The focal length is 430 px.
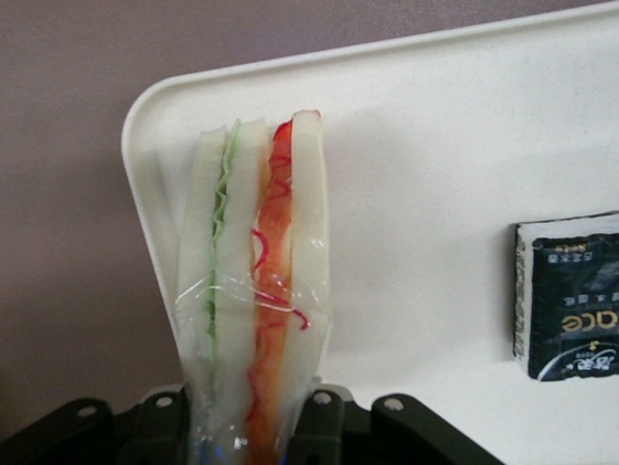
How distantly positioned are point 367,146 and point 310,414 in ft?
0.425

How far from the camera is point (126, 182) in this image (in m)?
0.217

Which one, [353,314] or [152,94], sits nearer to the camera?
[152,94]

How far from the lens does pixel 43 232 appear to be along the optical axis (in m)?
0.229

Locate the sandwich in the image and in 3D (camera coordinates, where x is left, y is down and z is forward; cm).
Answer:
(251, 286), at (1.8, 1.6, 13.1)

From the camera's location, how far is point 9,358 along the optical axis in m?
0.258

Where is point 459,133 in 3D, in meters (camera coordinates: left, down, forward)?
(-0.070, -0.046, 0.198)

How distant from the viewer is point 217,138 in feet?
0.559

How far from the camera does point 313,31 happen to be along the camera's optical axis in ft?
0.618

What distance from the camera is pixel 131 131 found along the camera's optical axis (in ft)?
0.644

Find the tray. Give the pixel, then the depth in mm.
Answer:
(425,133), 199 mm

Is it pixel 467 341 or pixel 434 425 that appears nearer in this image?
pixel 434 425

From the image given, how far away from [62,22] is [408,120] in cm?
16.6

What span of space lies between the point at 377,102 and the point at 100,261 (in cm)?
16.8

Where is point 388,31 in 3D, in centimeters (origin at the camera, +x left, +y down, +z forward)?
(-3.5, -8.9, 18.7)

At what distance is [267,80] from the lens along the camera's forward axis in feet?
0.639

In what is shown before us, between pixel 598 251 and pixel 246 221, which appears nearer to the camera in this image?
pixel 246 221

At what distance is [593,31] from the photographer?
0.181 meters

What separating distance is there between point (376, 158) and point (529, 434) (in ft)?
0.613
